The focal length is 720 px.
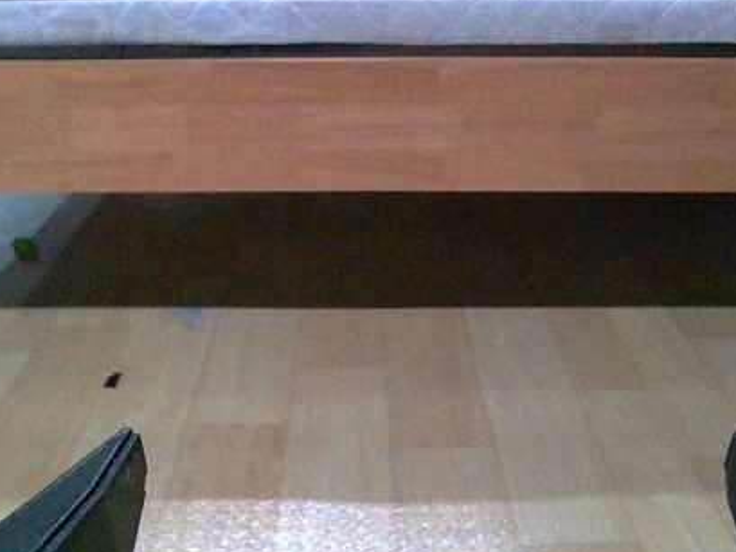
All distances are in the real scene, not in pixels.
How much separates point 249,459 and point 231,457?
0.023m

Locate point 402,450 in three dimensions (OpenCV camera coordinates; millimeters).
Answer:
(42, 216, 880)

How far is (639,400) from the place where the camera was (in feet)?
3.140

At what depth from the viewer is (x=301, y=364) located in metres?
1.025

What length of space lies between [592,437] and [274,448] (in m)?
0.400

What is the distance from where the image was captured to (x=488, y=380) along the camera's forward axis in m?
0.993

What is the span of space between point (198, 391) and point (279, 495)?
0.734 feet

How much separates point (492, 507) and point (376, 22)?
0.579 meters

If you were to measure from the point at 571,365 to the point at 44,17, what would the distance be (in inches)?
32.13

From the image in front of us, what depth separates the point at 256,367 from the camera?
3.335 feet

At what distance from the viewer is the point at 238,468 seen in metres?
0.855

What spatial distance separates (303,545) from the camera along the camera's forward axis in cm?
75.3

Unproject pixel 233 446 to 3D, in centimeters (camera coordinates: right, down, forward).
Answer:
(-16.8, 21.3, 88.5)

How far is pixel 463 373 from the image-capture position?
3.309 feet

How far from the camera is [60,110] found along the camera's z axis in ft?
2.835

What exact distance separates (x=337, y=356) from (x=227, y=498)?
0.291 meters

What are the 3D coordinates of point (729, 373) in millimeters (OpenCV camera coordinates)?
(510, 137, 996)

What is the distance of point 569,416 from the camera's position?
93.2cm
